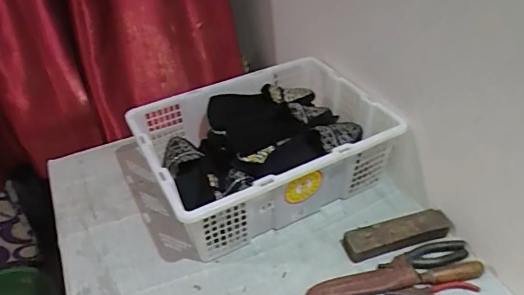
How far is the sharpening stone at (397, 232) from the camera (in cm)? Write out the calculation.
Endpoints: (344, 249), (448, 218)
True span: about 20.3 cm
Apparent span = sqrt((448 - 344)^2 + (249 - 218)^2) = 109 px
Focal length: about 450 px
Depth = focal length * true span / apparent span = 450 * 20.3 / 109 = 83.8 cm
